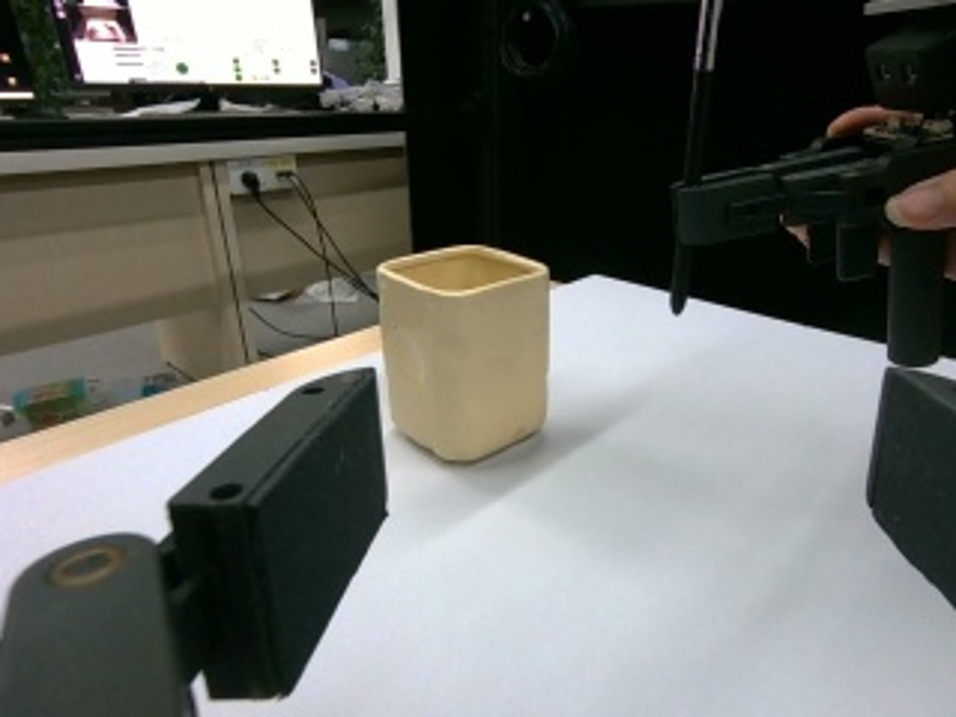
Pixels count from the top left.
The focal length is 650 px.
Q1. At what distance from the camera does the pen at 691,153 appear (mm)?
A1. about 267 mm

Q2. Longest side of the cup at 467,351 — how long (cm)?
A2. about 13.8 cm

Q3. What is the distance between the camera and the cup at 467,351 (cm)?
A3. about 34.8 cm

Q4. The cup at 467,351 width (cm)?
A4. about 9.7 cm

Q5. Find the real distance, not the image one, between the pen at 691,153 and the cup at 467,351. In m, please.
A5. about 0.156 m

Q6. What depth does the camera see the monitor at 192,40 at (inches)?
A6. about 64.9 in

